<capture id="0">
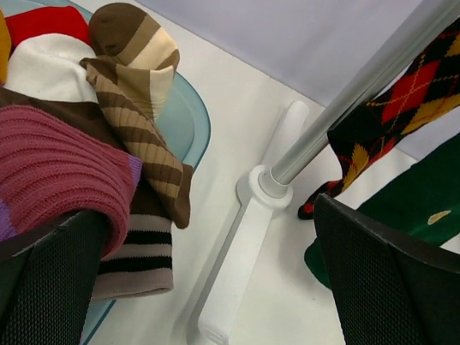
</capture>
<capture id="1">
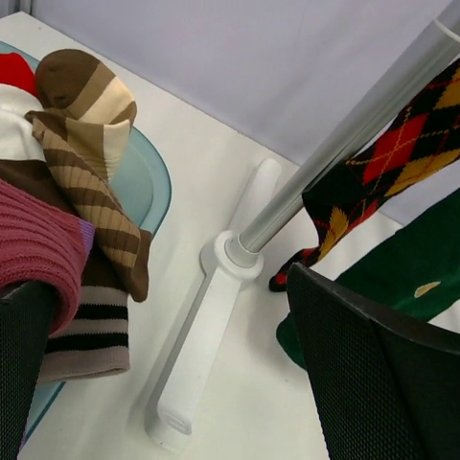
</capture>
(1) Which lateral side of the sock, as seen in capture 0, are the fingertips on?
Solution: left
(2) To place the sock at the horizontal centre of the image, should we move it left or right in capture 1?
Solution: left
